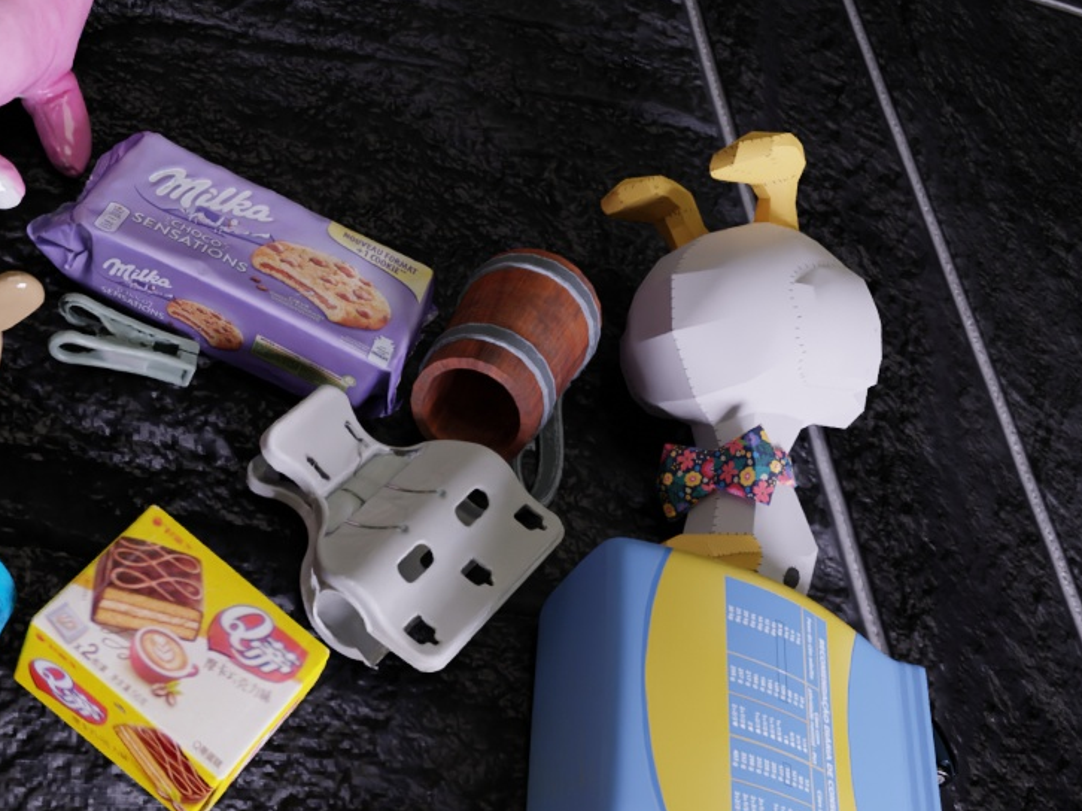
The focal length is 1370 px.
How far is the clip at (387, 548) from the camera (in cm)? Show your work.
Edges: (275, 422), (489, 620)
True size: about 14.6 cm
Apparent size = sqrt((489 - 275)^2 + (620 - 422)^2) = 292 px
Distance from the camera = focal length * true size / apparent size = 1370 * 14.6 / 292 = 68.5 cm
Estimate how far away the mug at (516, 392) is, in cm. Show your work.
Edges: (571, 263), (481, 446)
True size: about 11.1 cm
Apparent size = sqrt((571 - 481)^2 + (446 - 263)^2) = 204 px
Distance from the camera = focal length * true size / apparent size = 1370 * 11.1 / 204 = 74.5 cm
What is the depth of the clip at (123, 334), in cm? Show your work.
Edges: (53, 334), (194, 374)
True size: about 7.5 cm
Apparent size = sqrt((194 - 53)^2 + (374 - 334)^2) = 147 px
Distance from the camera = focal length * true size / apparent size = 1370 * 7.5 / 147 = 69.9 cm
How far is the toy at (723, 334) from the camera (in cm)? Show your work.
Edges: (685, 188), (798, 591)
True size: about 23.8 cm
Apparent size = sqrt((798 - 685)^2 + (591 - 188)^2) = 419 px
Distance from the camera = focal length * true size / apparent size = 1370 * 23.8 / 419 = 77.8 cm
